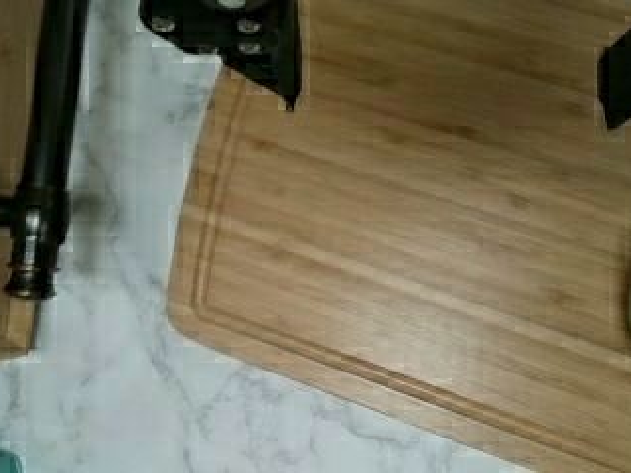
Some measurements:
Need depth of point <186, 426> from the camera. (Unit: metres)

0.382

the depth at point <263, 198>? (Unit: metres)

0.364

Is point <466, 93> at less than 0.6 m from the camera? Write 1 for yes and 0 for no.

1

